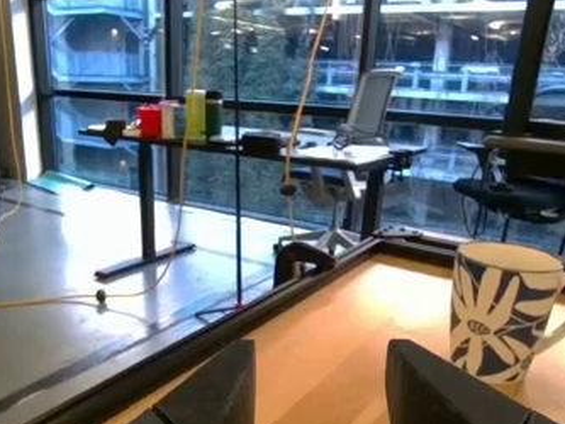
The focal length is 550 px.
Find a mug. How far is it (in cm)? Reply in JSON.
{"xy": [513, 278], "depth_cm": 43.7}
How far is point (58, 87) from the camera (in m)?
4.42
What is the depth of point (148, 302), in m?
2.65
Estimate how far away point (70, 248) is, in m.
3.32
